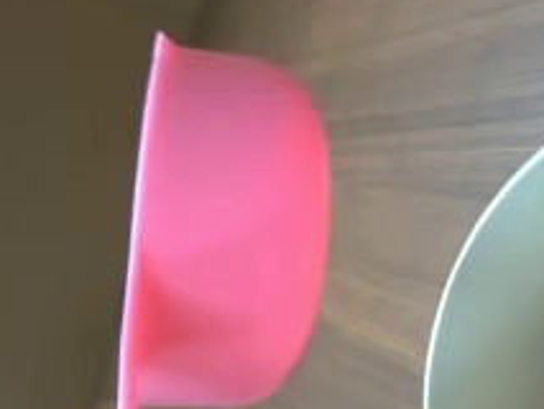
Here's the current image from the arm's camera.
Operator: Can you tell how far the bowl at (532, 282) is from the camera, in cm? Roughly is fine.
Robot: 31 cm
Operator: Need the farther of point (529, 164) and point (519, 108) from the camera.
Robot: Point (519, 108)
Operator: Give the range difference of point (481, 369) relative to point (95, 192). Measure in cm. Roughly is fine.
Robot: -66 cm
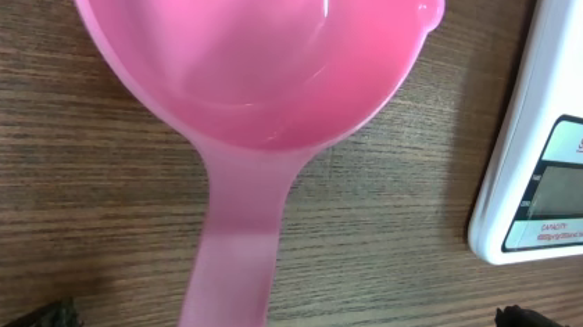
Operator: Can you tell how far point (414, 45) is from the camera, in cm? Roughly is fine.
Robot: 10 cm
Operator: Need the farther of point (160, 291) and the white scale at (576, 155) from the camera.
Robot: The white scale at (576, 155)
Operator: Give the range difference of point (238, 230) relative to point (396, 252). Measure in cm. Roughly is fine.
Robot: -8 cm
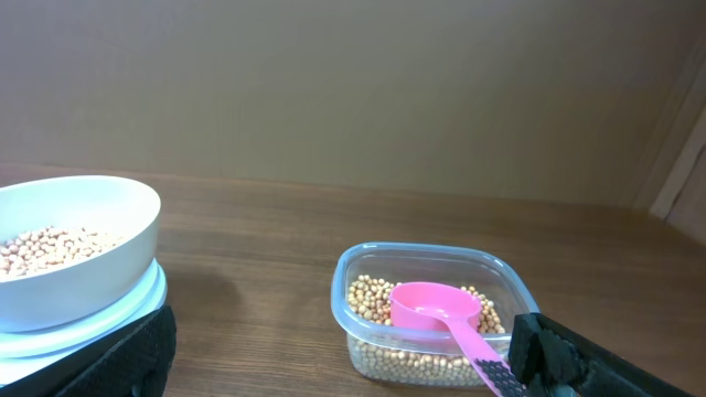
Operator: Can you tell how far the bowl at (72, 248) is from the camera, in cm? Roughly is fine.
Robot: 32 cm
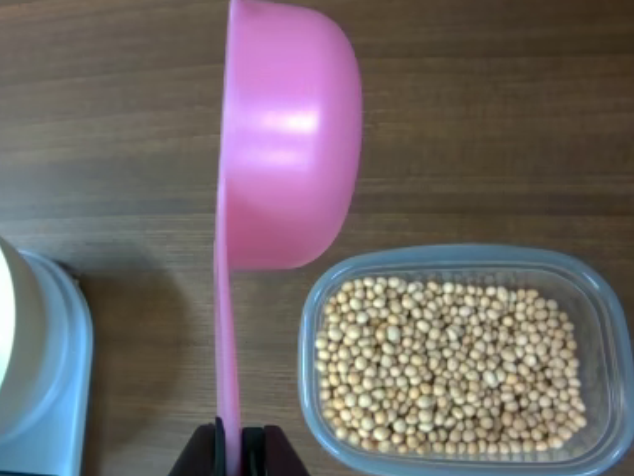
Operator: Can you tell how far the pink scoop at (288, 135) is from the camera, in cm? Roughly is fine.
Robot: 11 cm
